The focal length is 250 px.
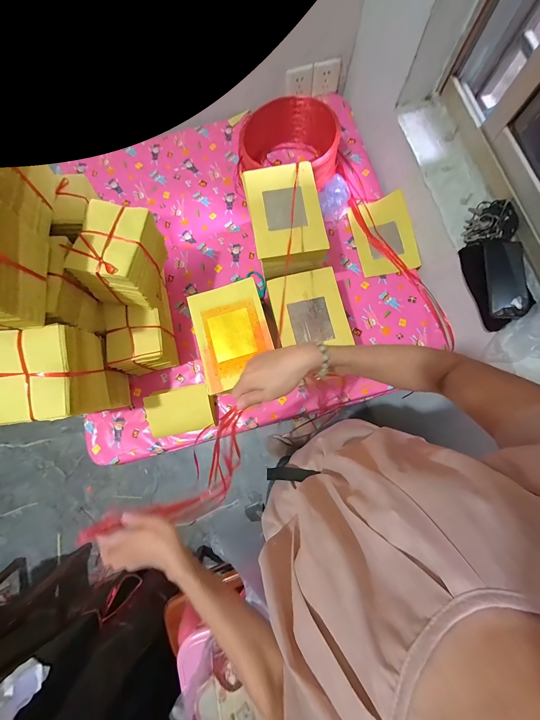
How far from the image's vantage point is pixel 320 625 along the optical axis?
0.631ft

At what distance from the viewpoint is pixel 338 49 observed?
788mm

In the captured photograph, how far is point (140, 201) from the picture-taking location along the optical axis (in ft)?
2.642

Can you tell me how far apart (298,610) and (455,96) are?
1.035m

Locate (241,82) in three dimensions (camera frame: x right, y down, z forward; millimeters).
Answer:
(-100, -981, 903)

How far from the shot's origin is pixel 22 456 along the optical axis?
4.299ft

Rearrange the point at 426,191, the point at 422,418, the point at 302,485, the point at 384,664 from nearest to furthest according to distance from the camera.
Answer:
the point at 384,664 < the point at 302,485 < the point at 426,191 < the point at 422,418

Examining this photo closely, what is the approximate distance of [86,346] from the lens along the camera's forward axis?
1.686 feet

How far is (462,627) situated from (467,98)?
97.9cm

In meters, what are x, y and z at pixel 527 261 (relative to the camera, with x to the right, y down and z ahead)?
(0.549, -0.209, 0.543)

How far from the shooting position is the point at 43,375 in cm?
43.5

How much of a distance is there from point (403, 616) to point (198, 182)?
101.5cm

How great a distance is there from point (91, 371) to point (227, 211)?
0.595 meters

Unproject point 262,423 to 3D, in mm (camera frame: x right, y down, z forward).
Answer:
(-20, 164, 657)

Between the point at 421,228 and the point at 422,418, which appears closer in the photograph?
the point at 421,228

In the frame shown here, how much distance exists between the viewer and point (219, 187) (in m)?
0.797

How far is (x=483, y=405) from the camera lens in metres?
0.279

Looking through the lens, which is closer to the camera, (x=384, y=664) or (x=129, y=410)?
(x=384, y=664)

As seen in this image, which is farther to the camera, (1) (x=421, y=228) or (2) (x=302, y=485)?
(1) (x=421, y=228)

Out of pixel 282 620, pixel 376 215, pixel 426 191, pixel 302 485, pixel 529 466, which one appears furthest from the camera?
pixel 376 215

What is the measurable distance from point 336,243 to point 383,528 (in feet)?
2.384

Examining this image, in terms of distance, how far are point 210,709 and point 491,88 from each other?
1.774 meters

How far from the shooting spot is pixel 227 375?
0.540 metres
